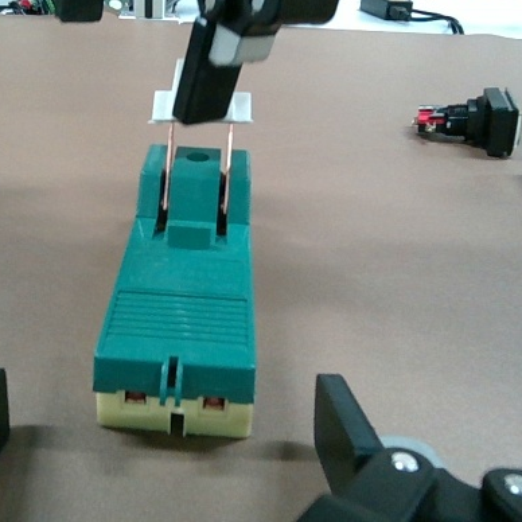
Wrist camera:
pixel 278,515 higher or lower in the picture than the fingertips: lower
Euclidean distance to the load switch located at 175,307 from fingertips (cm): 3.6
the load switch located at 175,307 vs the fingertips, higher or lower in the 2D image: higher
